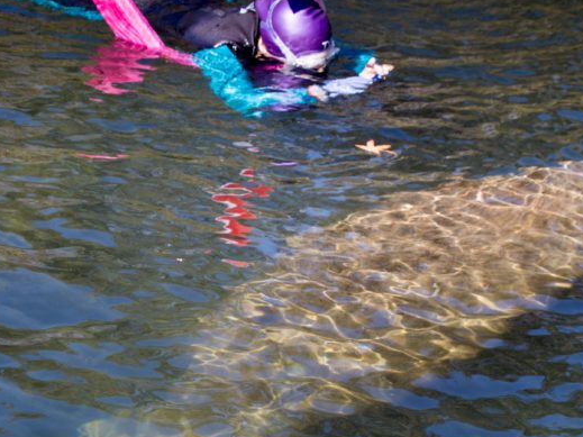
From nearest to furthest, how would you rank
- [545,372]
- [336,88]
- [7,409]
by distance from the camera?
[7,409]
[545,372]
[336,88]

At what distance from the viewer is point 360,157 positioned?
683 cm

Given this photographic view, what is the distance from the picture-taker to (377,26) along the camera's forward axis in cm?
907

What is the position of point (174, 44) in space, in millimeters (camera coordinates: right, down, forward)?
(-939, -1399, 8391)

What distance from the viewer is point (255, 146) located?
6820 millimetres

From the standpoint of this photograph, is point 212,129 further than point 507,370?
Yes

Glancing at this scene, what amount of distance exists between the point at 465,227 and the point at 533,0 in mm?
4403

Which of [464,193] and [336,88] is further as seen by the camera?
[336,88]

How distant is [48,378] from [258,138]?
3.09 meters

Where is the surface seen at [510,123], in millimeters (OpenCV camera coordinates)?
(1526, -666, 7341)

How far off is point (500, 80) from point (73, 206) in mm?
3808

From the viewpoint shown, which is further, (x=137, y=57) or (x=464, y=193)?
(x=137, y=57)

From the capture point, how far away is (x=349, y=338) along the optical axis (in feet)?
16.1

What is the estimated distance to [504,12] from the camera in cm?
942

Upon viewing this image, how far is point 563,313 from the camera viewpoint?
5.22 metres

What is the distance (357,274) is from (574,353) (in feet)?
3.83

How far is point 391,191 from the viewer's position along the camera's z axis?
6.35 metres

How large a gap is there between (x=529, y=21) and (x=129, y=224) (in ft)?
16.6

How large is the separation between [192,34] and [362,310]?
3.79 metres

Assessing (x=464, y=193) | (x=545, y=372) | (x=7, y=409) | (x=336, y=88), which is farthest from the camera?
(x=336, y=88)

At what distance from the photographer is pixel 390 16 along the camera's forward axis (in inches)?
365

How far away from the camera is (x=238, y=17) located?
810 centimetres

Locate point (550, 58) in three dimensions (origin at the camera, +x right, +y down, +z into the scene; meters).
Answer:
(2.08, -1.28, 8.45)
